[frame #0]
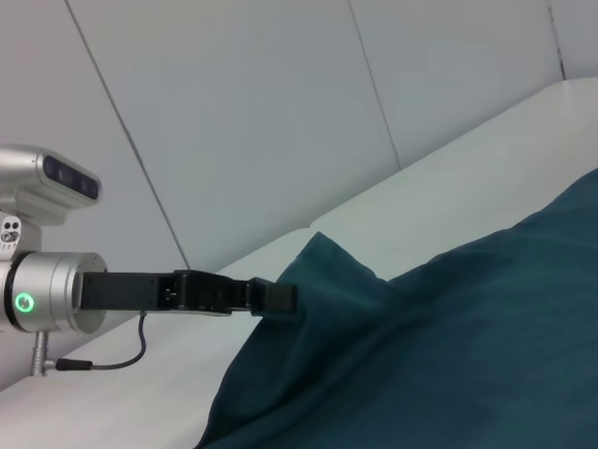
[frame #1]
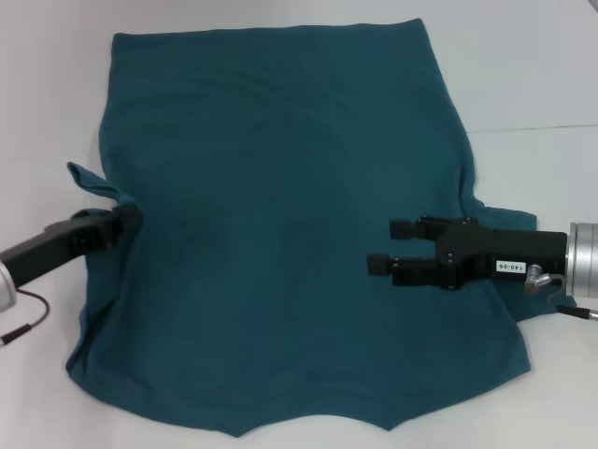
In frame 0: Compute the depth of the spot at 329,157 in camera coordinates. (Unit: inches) Approx. 39 inches
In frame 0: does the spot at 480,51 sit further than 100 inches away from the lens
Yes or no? No
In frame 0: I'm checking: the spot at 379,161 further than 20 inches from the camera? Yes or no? Yes
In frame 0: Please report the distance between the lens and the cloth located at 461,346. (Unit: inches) Approx. 19 inches
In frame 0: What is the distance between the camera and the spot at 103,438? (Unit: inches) Approx. 23 inches
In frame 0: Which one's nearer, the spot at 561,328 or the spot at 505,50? The spot at 561,328
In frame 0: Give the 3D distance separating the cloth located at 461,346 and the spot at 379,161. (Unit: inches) Approx. 23 inches
